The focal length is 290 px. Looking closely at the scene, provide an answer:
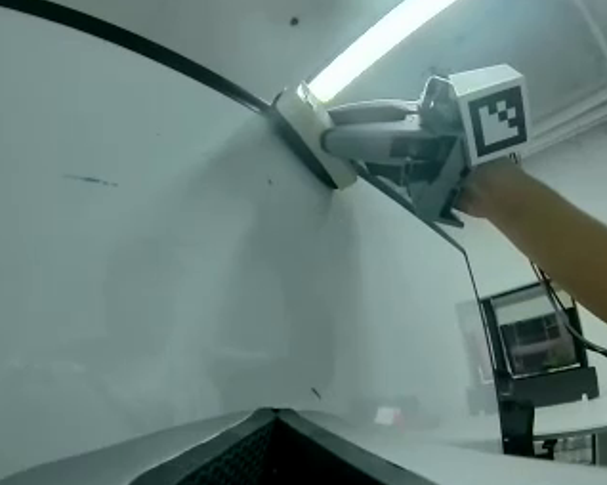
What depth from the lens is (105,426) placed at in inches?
3.52

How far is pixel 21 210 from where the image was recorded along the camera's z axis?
9.5 centimetres

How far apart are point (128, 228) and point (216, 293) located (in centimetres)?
6.1

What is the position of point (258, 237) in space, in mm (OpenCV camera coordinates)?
(-32, -4, 203)

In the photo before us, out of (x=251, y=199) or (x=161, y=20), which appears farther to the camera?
(x=161, y=20)

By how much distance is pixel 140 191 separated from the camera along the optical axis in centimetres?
14.6

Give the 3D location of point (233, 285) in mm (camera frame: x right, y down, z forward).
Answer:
(-42, 26, 171)

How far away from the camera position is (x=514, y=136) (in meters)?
0.228

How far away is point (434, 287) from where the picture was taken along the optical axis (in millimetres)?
478

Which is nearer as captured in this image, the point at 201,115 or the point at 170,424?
the point at 170,424

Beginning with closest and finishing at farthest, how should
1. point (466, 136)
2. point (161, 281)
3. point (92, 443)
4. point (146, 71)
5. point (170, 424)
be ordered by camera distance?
point (92, 443) < point (170, 424) < point (161, 281) < point (146, 71) < point (466, 136)

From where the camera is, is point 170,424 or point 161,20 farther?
point 161,20

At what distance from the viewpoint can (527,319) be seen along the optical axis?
7.444ft

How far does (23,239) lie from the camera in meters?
0.092

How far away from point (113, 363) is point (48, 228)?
0.227 ft

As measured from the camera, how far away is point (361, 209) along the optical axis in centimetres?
35.8

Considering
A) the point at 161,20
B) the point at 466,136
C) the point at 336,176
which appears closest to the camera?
the point at 466,136

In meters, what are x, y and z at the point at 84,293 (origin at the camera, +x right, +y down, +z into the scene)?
(-0.096, 0.021, 0.105)

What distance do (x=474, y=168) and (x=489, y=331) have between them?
2.854 meters

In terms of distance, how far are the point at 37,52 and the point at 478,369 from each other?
0.820 metres

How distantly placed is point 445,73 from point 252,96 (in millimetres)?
1891

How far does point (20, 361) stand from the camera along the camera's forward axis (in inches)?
2.95
